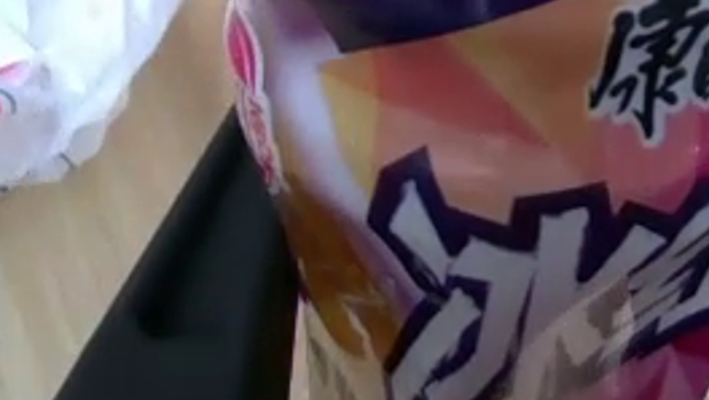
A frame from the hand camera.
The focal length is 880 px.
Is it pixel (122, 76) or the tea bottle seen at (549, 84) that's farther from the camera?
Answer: pixel (122, 76)
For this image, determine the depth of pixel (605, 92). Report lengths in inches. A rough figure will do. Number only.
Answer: 3
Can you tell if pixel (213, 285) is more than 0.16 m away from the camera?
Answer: no
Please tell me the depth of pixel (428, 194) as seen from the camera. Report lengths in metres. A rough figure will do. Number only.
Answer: 0.08
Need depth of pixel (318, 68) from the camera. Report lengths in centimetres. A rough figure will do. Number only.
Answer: 7
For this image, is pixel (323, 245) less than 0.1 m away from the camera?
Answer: yes
